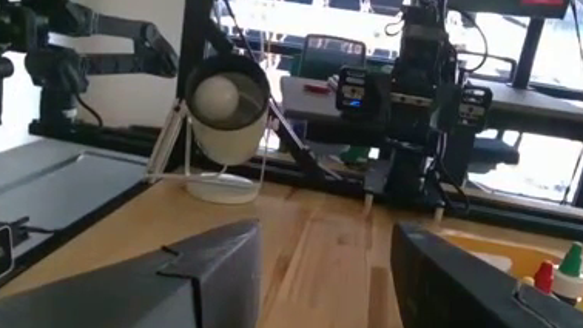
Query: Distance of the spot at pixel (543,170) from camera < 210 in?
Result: yes
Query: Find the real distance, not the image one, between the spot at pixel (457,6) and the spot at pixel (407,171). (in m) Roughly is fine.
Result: 0.87 m
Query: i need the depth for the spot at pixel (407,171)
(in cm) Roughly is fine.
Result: 77 cm
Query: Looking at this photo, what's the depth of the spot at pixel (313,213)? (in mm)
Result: 698 mm
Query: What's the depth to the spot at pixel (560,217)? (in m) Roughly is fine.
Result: 0.80 m
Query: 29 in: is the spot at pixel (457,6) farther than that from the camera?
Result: yes
